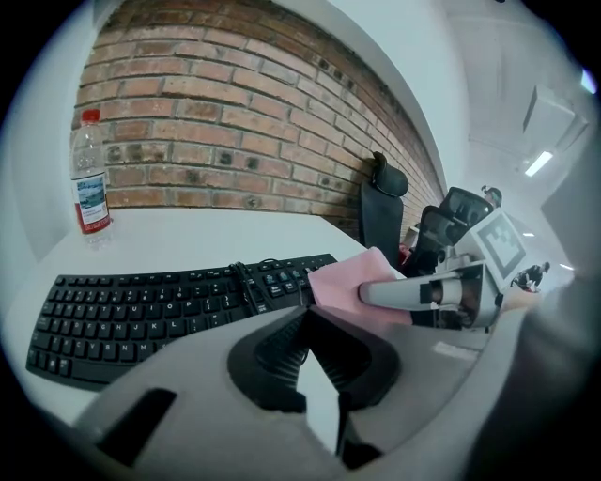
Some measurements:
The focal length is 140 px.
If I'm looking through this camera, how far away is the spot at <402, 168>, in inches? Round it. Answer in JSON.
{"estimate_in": 31}
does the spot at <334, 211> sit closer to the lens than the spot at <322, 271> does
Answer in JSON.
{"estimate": false}
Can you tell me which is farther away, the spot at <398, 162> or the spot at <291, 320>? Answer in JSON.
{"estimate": "spot at <398, 162>"}
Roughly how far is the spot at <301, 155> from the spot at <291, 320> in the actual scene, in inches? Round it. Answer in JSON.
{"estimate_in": 19}
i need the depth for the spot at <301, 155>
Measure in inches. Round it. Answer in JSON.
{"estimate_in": 17}
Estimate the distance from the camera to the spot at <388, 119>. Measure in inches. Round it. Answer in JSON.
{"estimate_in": 21}
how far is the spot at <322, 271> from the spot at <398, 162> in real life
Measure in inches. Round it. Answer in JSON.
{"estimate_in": 38}
